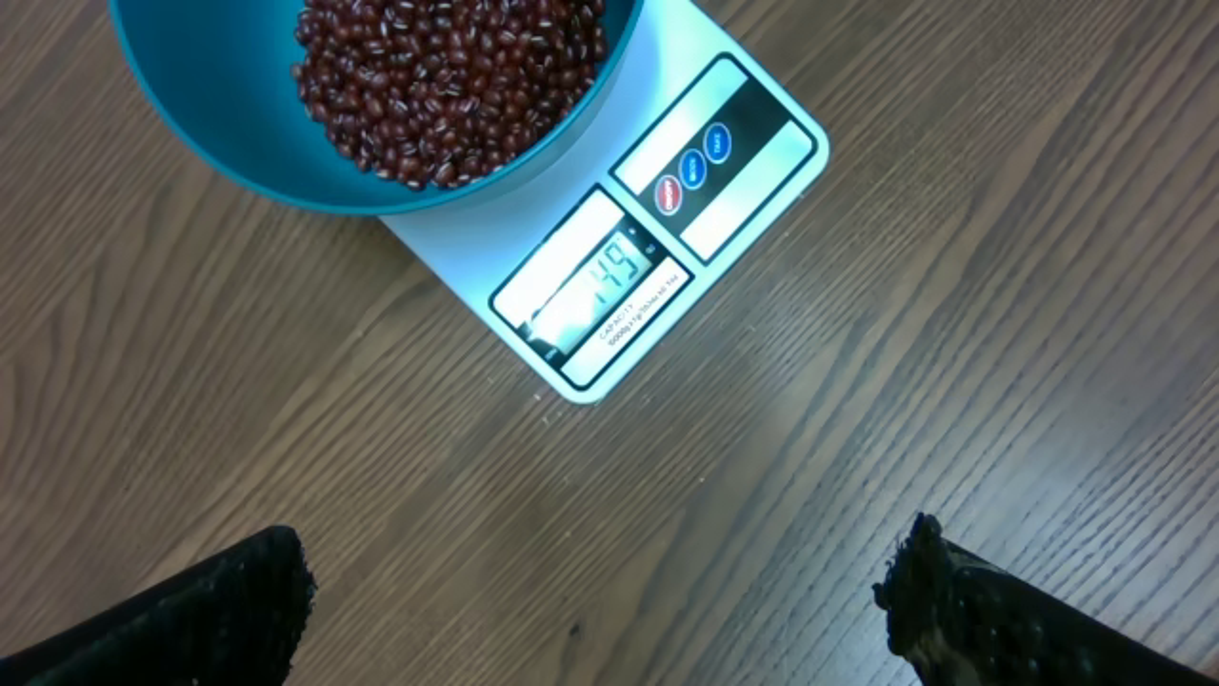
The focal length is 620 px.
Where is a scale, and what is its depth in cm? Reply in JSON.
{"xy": [581, 256], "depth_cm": 25.5}
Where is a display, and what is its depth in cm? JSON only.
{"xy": [619, 265], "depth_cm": 25.4}
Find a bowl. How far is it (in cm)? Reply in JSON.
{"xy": [214, 50], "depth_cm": 21.5}
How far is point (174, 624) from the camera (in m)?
0.068
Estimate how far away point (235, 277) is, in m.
0.289
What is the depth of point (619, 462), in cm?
27.0
